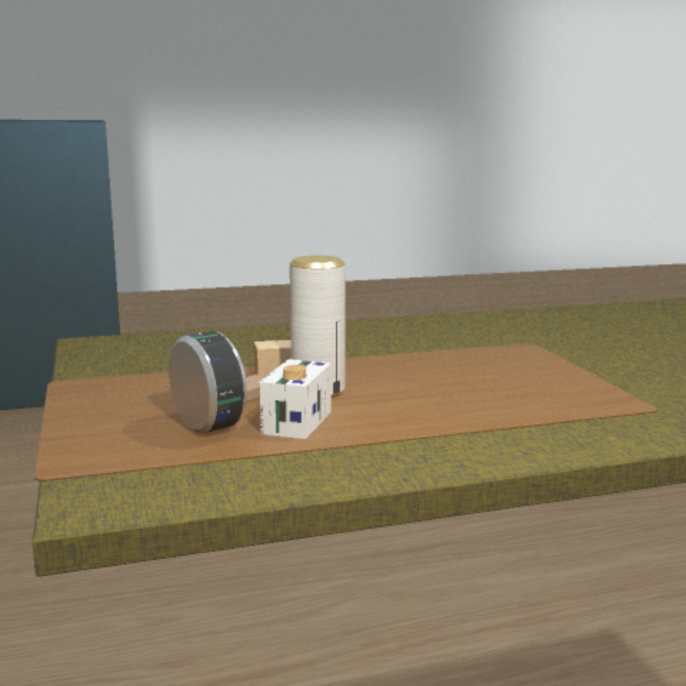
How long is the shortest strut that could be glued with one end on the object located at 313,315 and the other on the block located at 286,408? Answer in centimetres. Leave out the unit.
3
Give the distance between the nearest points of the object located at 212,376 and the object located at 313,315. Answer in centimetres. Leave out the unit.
9
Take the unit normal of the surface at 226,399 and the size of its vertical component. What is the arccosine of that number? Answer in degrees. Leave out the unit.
85
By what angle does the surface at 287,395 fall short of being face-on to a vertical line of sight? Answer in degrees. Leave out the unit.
90
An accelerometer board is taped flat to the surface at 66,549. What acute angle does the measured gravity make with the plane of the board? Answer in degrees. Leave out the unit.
0
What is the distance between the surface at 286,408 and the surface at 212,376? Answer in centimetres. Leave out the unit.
7
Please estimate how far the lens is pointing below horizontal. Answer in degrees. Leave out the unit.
15
